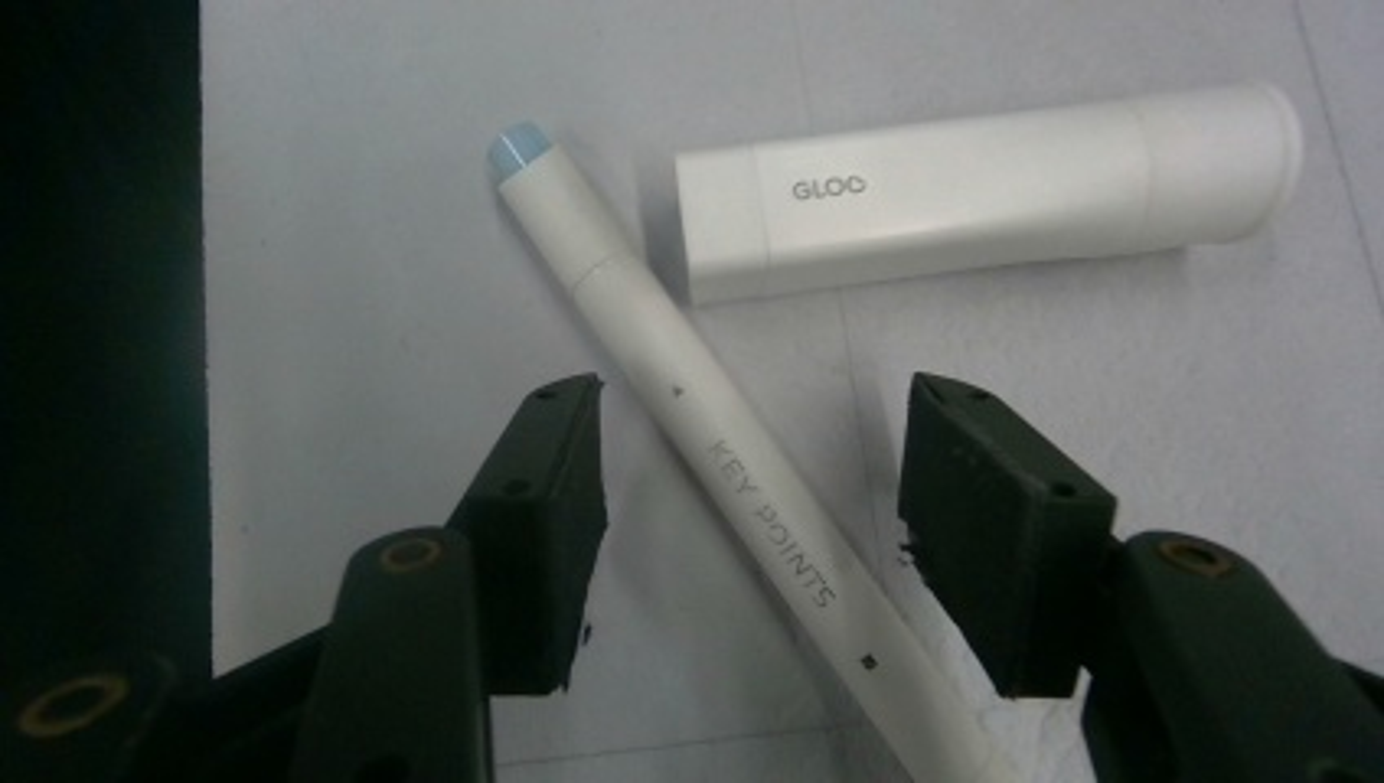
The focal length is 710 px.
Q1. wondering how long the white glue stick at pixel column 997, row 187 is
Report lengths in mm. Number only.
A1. 89

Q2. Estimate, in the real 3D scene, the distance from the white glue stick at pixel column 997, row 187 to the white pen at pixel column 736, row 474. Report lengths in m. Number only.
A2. 0.056

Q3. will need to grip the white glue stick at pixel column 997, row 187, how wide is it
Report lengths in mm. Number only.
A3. 22

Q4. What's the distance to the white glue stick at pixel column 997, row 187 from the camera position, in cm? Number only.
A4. 10.2

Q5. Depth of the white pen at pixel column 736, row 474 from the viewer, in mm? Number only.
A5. 104

